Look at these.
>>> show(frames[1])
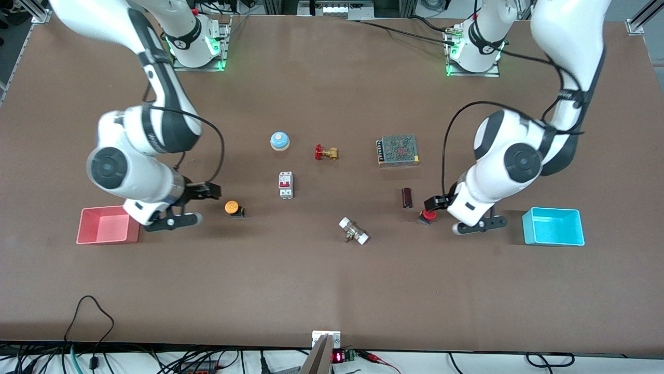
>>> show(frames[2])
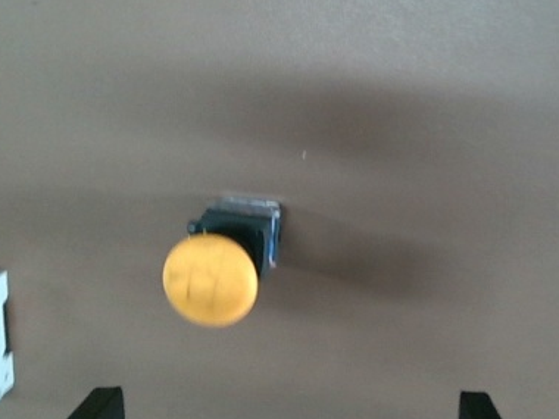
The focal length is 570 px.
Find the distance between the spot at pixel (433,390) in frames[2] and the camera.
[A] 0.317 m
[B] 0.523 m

[A]

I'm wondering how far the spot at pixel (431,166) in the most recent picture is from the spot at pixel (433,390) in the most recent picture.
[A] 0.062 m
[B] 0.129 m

[B]

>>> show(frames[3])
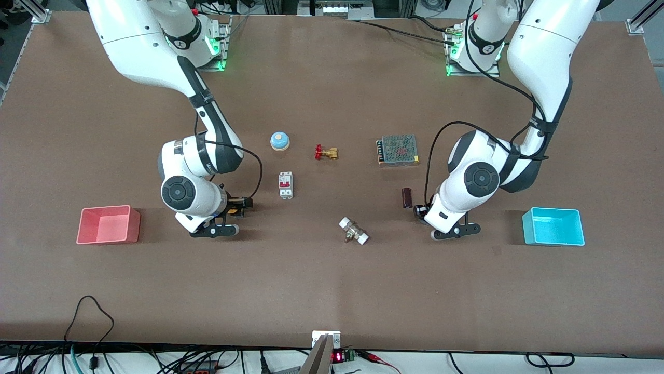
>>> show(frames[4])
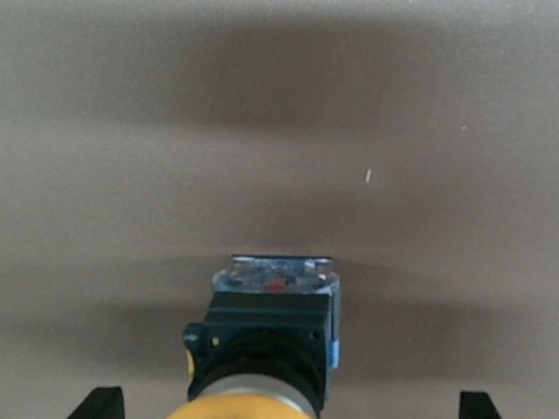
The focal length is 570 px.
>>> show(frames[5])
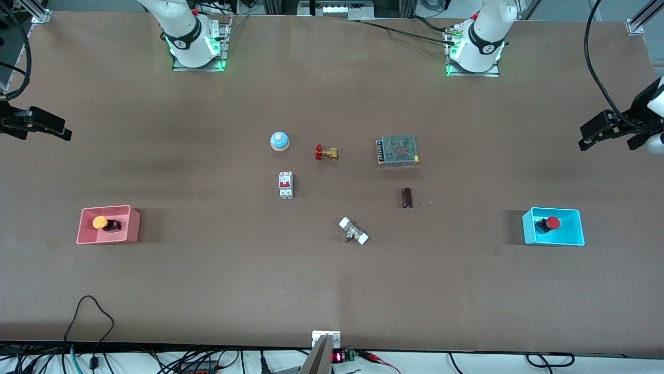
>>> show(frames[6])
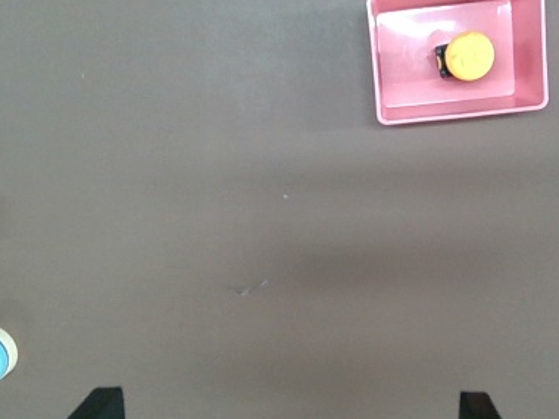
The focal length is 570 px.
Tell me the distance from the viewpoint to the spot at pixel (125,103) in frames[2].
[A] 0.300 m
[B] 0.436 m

[A]

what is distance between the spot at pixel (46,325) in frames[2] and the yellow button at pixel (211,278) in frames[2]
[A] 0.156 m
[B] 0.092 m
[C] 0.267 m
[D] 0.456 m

[A]

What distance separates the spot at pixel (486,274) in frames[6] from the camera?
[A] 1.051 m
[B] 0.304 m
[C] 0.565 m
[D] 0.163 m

[C]

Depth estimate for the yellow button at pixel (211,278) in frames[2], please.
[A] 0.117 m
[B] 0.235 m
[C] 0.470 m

[B]

